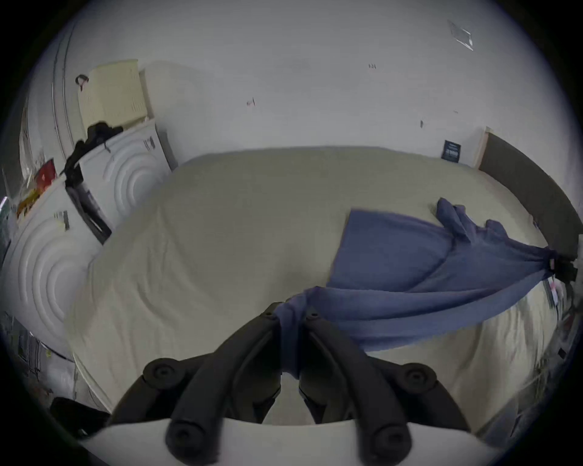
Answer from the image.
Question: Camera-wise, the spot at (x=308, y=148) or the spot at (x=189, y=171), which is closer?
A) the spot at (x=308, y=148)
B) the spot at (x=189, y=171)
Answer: B

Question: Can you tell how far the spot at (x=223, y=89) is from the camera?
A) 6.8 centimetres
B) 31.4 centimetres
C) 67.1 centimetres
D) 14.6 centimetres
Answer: C

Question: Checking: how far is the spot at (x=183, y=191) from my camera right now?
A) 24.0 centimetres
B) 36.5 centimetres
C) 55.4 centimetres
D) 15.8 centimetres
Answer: C

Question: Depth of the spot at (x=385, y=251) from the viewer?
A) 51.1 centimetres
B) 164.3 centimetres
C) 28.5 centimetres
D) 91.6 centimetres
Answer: C

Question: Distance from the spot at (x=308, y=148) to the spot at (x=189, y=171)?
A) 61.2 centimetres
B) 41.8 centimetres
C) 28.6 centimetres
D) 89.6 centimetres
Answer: A

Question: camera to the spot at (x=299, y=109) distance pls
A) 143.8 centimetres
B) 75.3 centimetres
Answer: B

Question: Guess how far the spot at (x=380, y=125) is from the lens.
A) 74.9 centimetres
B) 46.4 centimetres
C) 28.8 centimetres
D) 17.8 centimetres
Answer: A

